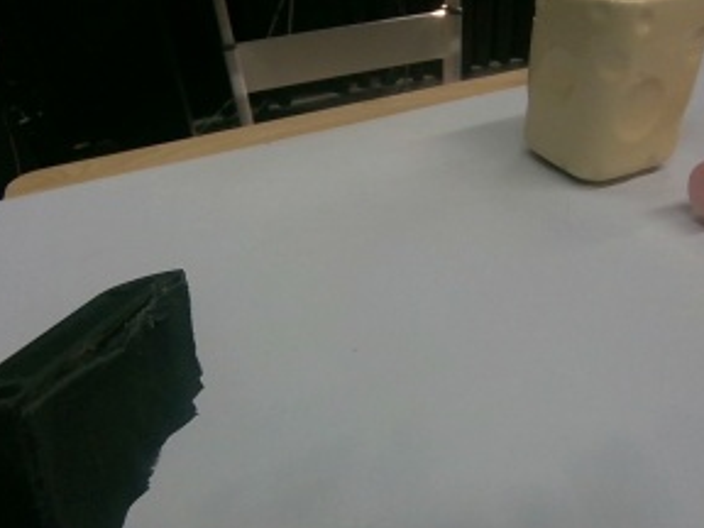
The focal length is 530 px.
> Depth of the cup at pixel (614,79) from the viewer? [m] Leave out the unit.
0.287
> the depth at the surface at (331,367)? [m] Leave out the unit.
0.230
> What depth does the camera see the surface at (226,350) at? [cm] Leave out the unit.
24.6
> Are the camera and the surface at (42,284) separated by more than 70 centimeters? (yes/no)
No.
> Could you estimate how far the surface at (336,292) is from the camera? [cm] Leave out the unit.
27.1
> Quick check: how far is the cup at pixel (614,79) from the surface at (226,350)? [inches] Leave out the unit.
10.0
